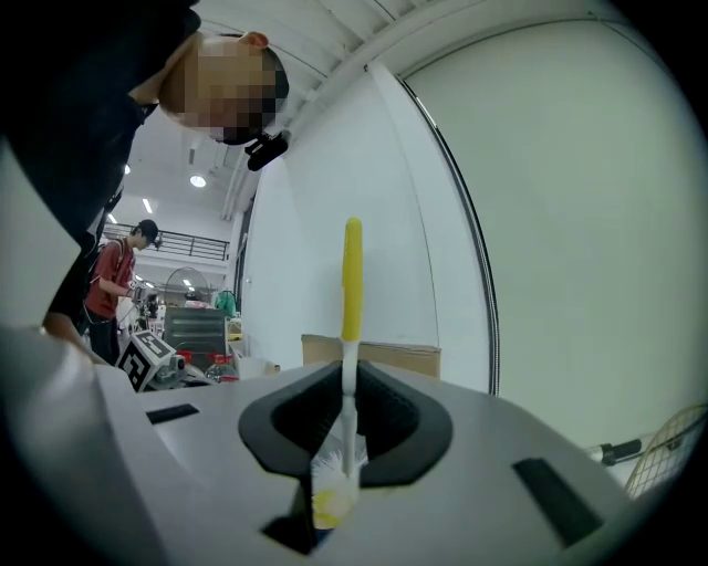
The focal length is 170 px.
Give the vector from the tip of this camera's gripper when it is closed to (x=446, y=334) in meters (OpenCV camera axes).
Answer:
(0.200, 0.062, 0.208)

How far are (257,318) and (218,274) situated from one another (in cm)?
563.0

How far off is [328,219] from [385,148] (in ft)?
1.278

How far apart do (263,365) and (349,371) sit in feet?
4.245

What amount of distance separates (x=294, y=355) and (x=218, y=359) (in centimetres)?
65.2

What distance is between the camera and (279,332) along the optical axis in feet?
3.321

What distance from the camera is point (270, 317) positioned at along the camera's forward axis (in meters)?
1.154

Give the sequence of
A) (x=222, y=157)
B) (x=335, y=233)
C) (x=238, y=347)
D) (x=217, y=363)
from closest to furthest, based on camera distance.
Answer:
(x=335, y=233) < (x=217, y=363) < (x=238, y=347) < (x=222, y=157)

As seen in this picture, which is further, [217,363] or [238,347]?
[238,347]

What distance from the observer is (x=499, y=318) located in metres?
0.380

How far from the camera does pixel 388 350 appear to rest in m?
0.400

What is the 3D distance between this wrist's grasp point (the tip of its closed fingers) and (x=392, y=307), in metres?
0.379

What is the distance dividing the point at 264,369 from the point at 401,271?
3.874ft

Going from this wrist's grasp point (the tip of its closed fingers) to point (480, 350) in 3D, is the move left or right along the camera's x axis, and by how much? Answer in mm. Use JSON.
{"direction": "right", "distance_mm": 251}

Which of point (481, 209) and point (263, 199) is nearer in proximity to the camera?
point (481, 209)

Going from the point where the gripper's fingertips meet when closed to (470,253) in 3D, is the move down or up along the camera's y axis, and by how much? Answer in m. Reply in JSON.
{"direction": "up", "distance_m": 0.106}

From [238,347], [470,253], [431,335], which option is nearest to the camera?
[470,253]

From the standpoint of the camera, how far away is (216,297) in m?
3.517

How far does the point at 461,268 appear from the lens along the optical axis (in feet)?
1.013

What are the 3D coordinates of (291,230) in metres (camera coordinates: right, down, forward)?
(-0.410, -0.322, 1.027)

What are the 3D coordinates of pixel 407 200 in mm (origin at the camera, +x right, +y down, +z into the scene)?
(162, -240, 465)

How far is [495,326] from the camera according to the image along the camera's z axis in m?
0.379

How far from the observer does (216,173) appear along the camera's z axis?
365.9 centimetres

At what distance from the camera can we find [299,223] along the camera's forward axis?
0.953m

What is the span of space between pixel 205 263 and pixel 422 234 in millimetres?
6906

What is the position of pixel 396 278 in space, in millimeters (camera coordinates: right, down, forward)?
(121, -5, 468)

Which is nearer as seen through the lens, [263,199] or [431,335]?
[431,335]
